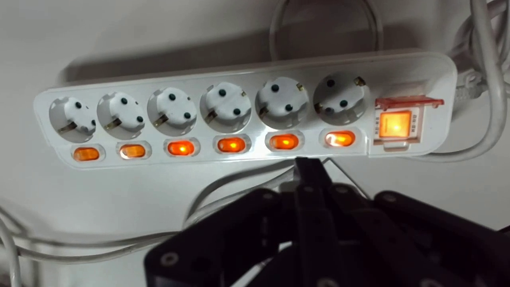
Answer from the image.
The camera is 260 mm above the work surface.
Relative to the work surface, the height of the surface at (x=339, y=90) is 40 mm.
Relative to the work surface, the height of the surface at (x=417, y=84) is 60 mm.
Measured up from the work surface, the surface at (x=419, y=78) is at 60 mm.
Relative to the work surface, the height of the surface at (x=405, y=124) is 58 mm.
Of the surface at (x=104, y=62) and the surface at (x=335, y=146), the surface at (x=104, y=62) is lower.
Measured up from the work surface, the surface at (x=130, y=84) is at 45 mm.
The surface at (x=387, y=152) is 57 mm above the work surface.
